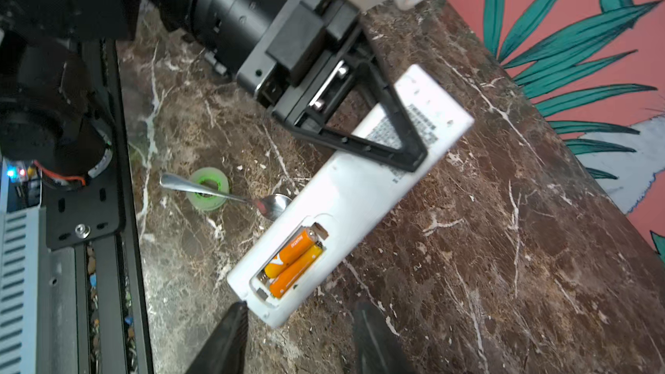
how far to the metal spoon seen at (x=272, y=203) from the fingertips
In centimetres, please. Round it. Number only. 23
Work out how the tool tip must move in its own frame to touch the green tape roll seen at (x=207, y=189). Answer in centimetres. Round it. left: 11, then down: 8, then forward: 21
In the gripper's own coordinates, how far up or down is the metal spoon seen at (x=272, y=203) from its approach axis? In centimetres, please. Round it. down: 10
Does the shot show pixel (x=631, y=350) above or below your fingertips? below
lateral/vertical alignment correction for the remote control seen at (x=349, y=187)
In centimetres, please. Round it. right: 3, then up: 0
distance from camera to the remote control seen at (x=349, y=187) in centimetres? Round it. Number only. 16
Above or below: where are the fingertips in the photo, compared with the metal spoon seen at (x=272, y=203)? below
